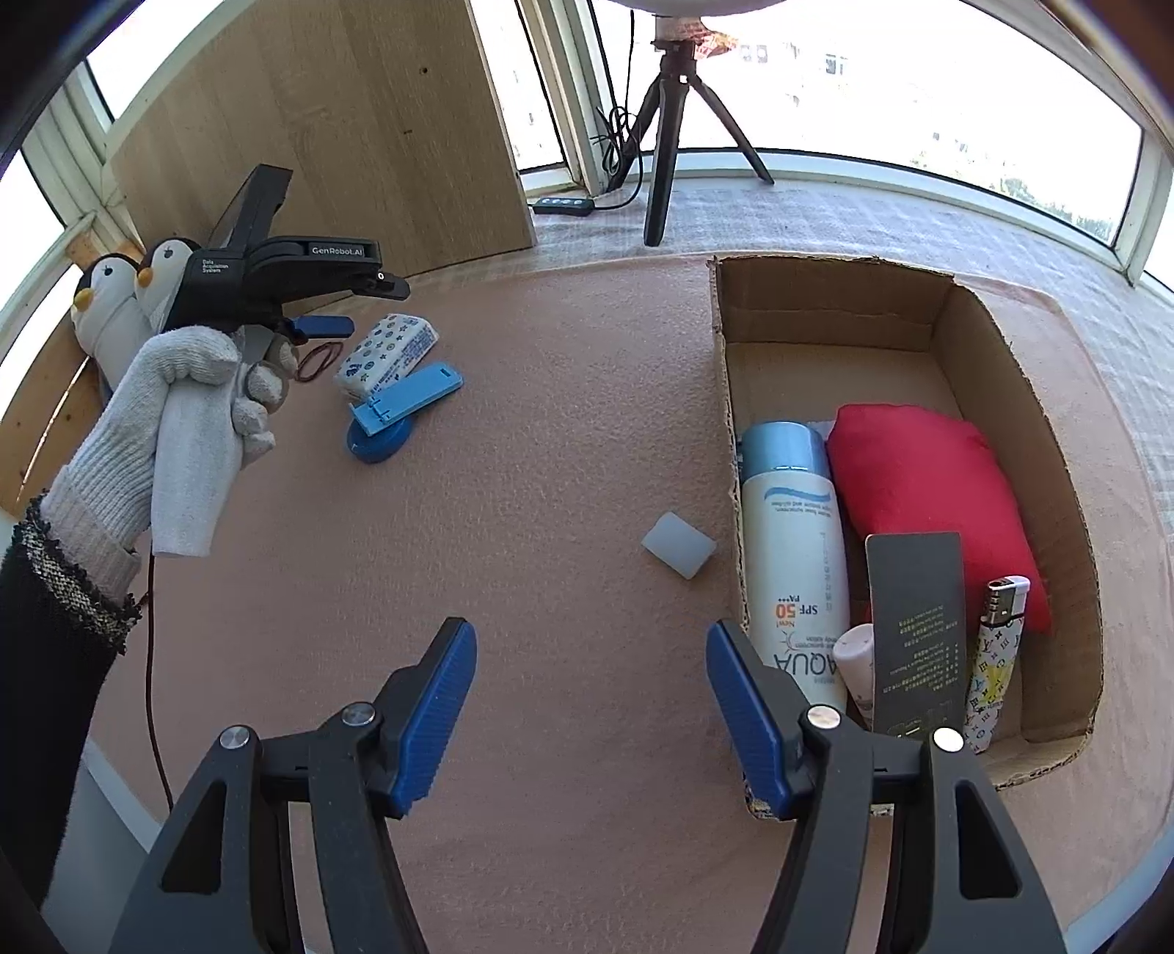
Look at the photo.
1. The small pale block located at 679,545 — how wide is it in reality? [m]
0.030 m or so.
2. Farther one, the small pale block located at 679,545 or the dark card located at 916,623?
Probably the small pale block.
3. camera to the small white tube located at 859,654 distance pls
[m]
About 0.131 m.
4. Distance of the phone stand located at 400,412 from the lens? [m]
Around 0.277 m.
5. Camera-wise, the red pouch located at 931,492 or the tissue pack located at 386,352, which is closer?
The red pouch is nearer the lens.
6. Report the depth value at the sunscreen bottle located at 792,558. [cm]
Its depth is about 16.6 cm.
